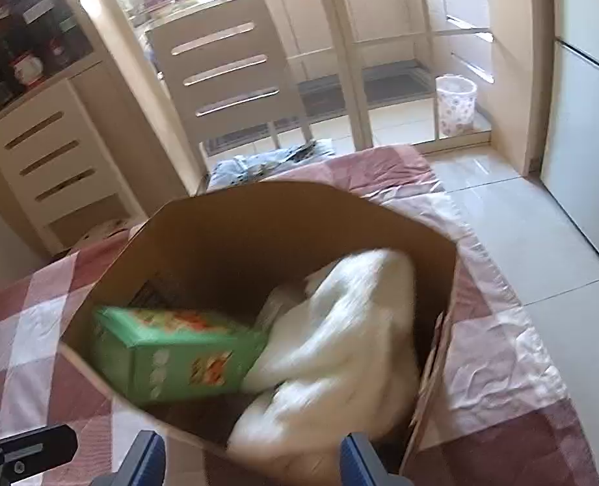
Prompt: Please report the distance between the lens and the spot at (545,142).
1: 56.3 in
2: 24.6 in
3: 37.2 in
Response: 1: 56.3 in

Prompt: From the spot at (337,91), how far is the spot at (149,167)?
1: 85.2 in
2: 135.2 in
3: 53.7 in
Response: 3: 53.7 in

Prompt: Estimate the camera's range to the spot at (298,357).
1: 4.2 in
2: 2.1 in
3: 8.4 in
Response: 3: 8.4 in

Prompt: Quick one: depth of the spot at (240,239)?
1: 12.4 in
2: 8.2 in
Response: 1: 12.4 in

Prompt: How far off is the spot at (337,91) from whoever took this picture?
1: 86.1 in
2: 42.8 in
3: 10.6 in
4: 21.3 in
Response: 1: 86.1 in

